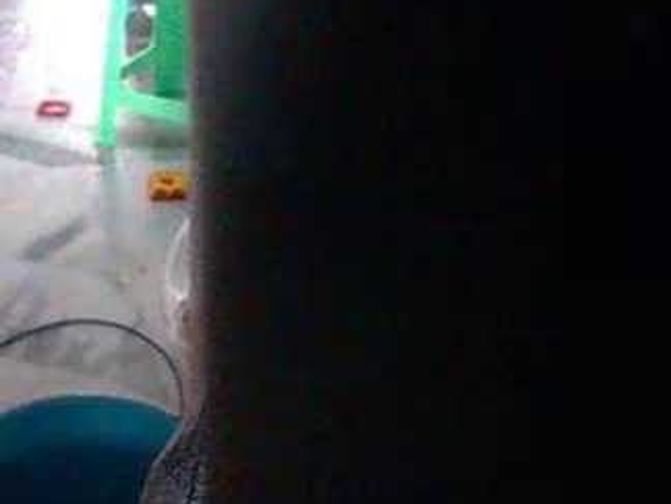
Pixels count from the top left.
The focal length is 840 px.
what is distance of pixel (402, 21) to the camera
Measure in millimetres. A rough figure will do. 53
Find the real distance, not the image one, between pixel (450, 42) and pixel (94, 420). Measure in millimetres. A rough figure will do. 839
How long would a straight line from pixel (25, 322) to pixel (249, 125) be (millimetres)? A rough figure will do. 1312
Tell me how far into the scene pixel (249, 125) sits, measured from the camera. Measure in millimetres. A rough figure will do. 53
Give me the depth of pixel (25, 322). Measure in millimetres. A rough figure will do. 1274
